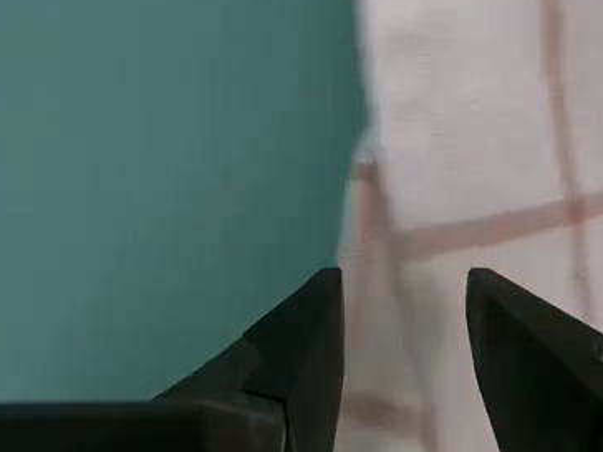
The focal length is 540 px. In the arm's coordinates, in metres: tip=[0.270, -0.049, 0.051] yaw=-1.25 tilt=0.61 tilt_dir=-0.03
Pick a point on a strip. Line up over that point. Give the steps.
Strip: at (429, 240)
Spot straight below the gripper: (377, 300)
Error right in the image ≈ 0.013 m
Error up in the image ≈ 0.015 m
Image right, in the arm's axes = (cos(yaw), sin(yaw)) = (cos(-1.25), sin(-1.25)) = (0.315, -0.949)
Image up, in the arm's axes = (-sin(yaw), cos(yaw)) = (0.949, 0.315)
Move = error right · image right + error up · image up = 0.013 · (0.315, -0.949) + 0.015 · (0.949, 0.315) = (0.018, -0.008) m
New position = tip + move = (0.270, -0.049) + (0.018, -0.008) = (0.288, -0.057) m
Distance to move = √(0.018² + (-0.008)²) = 0.01970 m
Already lined up (within 0.02 m)? 0.01970 < 0.02, so yes
